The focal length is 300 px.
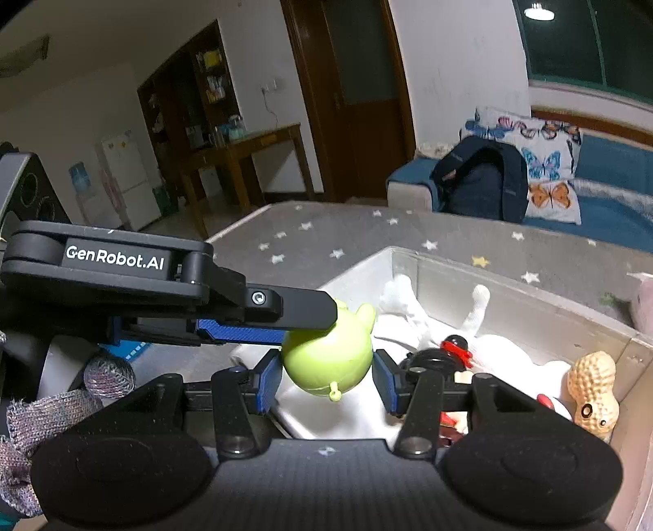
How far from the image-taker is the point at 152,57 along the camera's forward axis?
275.3 cm

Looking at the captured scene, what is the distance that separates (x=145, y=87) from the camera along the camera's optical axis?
3161 millimetres

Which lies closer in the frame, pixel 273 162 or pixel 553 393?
pixel 553 393

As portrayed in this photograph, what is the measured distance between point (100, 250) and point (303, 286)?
0.336 meters

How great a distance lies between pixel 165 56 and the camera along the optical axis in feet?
8.654

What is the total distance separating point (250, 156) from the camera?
2802 mm

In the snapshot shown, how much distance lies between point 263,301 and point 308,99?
2451mm

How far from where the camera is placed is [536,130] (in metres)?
1.091

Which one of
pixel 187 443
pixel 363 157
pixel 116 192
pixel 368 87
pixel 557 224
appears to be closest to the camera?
pixel 187 443

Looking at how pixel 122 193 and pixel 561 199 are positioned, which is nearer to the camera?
pixel 561 199

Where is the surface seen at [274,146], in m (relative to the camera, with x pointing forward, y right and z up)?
(2.534, -0.482, 1.240)

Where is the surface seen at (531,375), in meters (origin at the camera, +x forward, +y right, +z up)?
(0.174, 0.147, -0.067)

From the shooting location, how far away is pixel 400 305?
0.275 m

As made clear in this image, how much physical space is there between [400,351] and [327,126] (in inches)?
93.87

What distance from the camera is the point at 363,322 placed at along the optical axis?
0.474 feet

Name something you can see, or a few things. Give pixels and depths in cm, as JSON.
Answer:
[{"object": "black-haired doll", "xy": [429, 358], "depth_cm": 19.7}]

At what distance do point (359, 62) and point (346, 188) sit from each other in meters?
1.123

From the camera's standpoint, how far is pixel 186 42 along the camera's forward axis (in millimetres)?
2356
